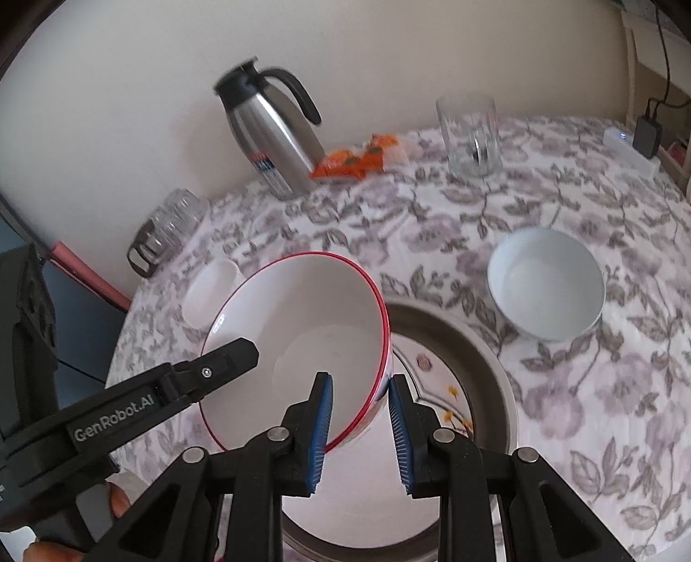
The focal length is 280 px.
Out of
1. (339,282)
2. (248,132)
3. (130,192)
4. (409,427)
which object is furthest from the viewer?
(130,192)

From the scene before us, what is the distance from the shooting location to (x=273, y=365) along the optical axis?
183mm

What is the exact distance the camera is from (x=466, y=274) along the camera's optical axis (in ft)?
0.943

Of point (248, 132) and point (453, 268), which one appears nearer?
point (453, 268)

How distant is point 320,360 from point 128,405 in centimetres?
12.2

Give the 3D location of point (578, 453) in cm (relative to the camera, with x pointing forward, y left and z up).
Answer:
(14.3, -19.8, -14.1)

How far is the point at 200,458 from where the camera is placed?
61 mm

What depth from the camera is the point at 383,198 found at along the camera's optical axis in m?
0.405

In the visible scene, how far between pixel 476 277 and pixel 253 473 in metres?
0.283

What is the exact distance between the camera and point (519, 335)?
228 mm

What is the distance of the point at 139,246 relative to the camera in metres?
0.590

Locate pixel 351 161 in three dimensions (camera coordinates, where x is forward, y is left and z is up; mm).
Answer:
(446, -9, 200)

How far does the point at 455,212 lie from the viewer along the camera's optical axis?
1.113ft

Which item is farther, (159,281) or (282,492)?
(159,281)

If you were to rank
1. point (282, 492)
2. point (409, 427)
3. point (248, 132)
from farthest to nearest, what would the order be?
point (248, 132) > point (409, 427) > point (282, 492)

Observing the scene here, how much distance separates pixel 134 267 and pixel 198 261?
22.8cm

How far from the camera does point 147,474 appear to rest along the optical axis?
0.310m

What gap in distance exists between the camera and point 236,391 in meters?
0.154

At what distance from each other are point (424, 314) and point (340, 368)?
9.3cm

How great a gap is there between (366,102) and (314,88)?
0.108 metres

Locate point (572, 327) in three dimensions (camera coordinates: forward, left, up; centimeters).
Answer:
(17.8, -18.9, -3.4)

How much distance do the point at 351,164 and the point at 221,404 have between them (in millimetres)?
411

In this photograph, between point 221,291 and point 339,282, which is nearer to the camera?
point 339,282
